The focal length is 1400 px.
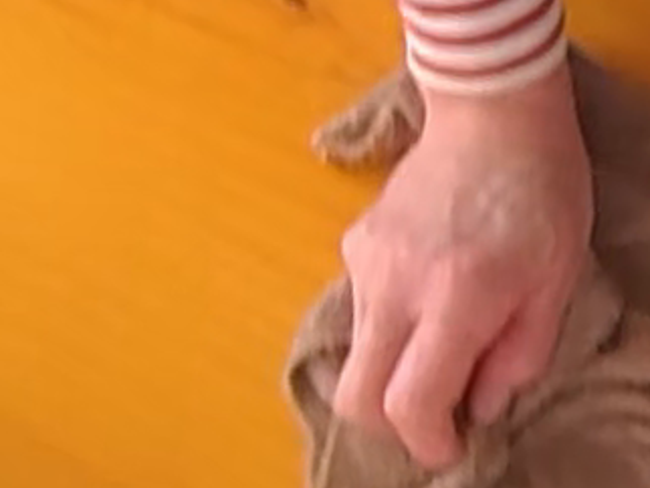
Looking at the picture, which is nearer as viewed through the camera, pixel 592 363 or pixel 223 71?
pixel 592 363

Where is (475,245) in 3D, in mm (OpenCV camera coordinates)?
(49, 0, 457)

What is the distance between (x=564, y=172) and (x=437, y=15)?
0.226 ft

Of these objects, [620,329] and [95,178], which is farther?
[95,178]

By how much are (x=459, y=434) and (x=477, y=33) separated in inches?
5.30

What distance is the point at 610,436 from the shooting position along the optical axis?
0.49 meters

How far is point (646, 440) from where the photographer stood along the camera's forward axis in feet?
1.58

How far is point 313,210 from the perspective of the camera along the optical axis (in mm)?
555

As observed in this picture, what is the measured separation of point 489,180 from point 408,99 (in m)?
0.08

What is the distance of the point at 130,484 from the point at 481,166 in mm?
177

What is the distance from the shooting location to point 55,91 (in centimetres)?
59.5

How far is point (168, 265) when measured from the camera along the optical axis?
55.7 centimetres

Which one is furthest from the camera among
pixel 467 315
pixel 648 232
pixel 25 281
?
pixel 25 281

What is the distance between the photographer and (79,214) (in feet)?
1.88

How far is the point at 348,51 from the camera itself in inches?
22.71

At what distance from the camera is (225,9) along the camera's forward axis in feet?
1.96

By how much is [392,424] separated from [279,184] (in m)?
0.13

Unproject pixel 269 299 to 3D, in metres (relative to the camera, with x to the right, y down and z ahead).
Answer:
(-0.021, 0.021, 0.545)

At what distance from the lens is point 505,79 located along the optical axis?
1.561 ft

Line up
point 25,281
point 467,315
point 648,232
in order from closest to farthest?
point 467,315 < point 648,232 < point 25,281

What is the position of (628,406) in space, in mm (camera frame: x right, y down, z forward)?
(108, 58, 487)

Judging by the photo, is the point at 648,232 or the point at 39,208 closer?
the point at 648,232

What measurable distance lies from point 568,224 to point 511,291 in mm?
35
